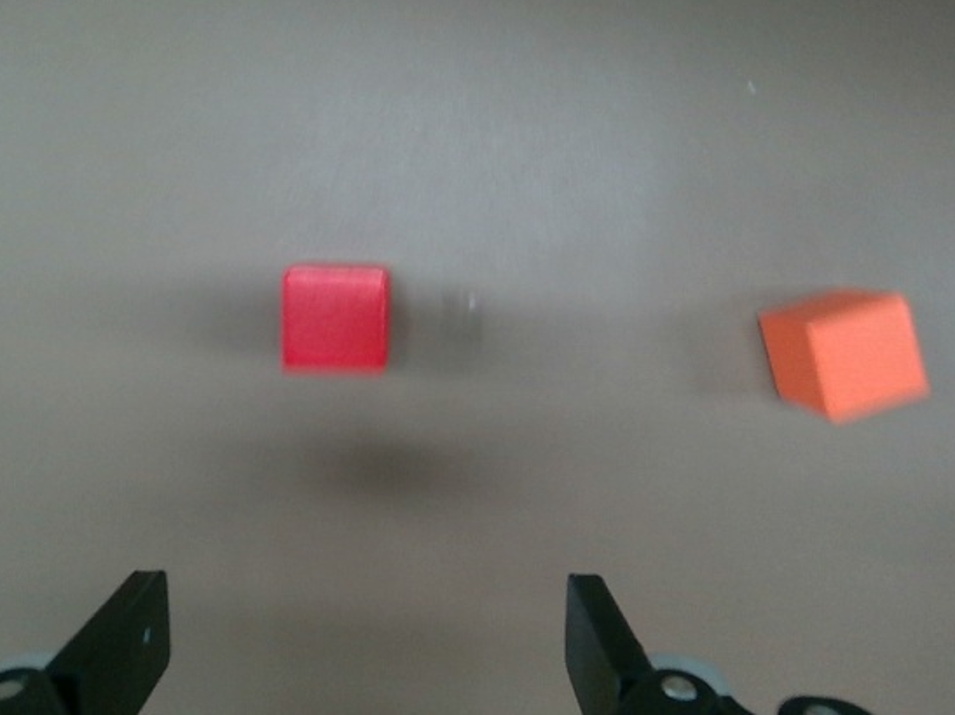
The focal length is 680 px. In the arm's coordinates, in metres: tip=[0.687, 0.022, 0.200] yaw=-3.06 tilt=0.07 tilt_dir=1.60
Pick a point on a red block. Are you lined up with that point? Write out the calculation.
Red block: at (334, 304)
Spot straight below the gripper: (394, 387)
Offset right in the image ~ -0.027 m
Offset up in the image ~ 0.050 m
Image right, in the arm's axes = (cos(yaw), sin(yaw)) = (cos(-3.06), sin(-3.06)) = (-0.997, -0.082)
Image up, in the arm's axes = (-sin(yaw), cos(yaw)) = (0.082, -0.997)
Move = offset right * image right + offset up * image up = -0.027 * (-0.997, -0.082) + 0.050 * (0.082, -0.997) = (0.031, -0.048) m
New position = tip + move = (0.687, 0.022) + (0.031, -0.048) = (0.718, -0.026) m
Length of the move = sqrt(0.031**2 + (-0.048)**2) = 0.057 m
Lined up (within 0.02 m)? 0.057 >= 0.02, so no
